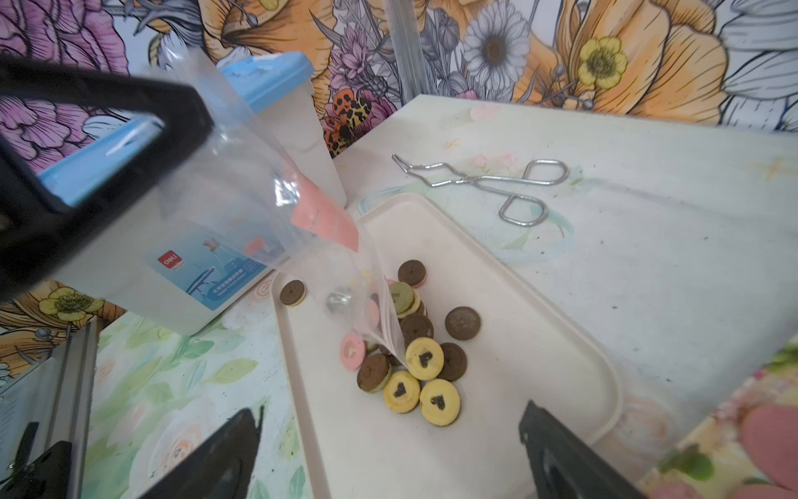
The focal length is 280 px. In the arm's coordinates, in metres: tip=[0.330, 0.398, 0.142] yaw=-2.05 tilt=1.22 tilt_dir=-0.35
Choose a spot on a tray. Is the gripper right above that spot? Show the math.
Tray: at (540, 345)
Where the gripper would land: (452, 476)
Gap right in the picture ≈ 0.077 m
Gap up in the picture ≈ 0.075 m
Picture right, in the arm's axes = (cos(yaw), sin(yaw)) = (cos(-2.05), sin(-2.05)) = (-0.461, -0.887)
Picture up, in the arm's axes = (-sin(yaw), cos(yaw)) = (0.887, -0.461)
Move = gap right * picture right + gap up * picture up = 0.077 * (-0.461, -0.887) + 0.075 * (0.887, -0.461) = (0.031, -0.103) m
Target = tip + move = (0.330, 0.398) + (0.031, -0.103) = (0.361, 0.295) m
Length of the move = sqrt(0.031^2 + (-0.103)^2) = 0.108 m
Lined up (within 0.02 m)? 0.108 >= 0.02, so no
